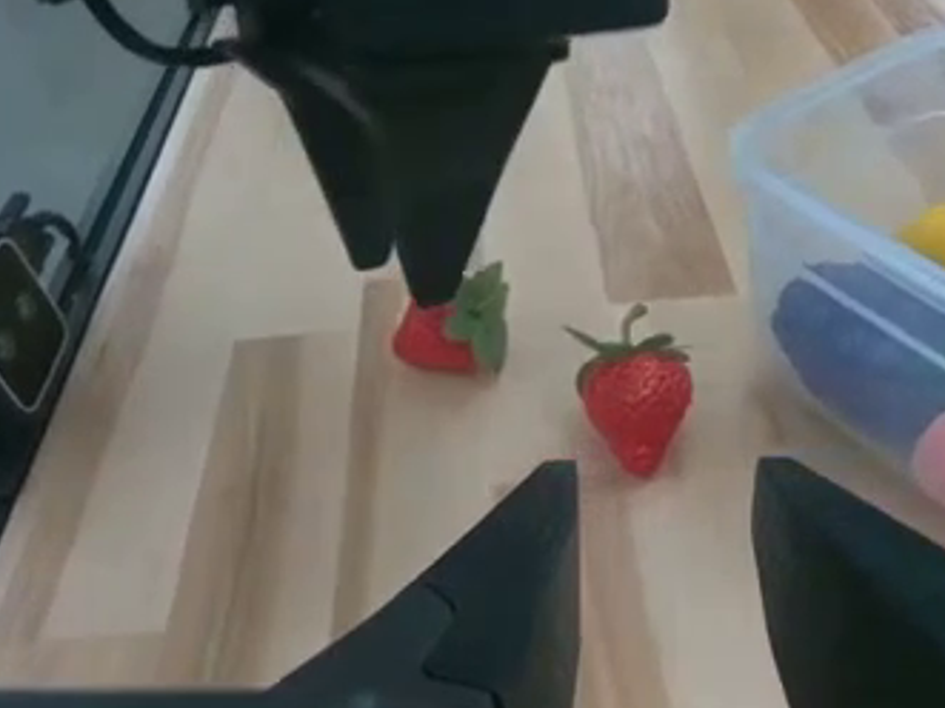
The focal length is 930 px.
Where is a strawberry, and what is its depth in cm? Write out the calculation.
Pixel: (638, 375)
Edges: (587, 409), (689, 373)
Span in the image = √((689 − 587)² + (409 − 373)²) = 108 px
Actual span ≈ 3.2 cm
Distance from the camera = focal length × actual span ÷ span in the image = 930 × 3.2 ÷ 108 = 27.6 cm
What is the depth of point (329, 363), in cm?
31.4
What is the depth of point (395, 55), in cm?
19.0
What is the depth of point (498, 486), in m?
0.274
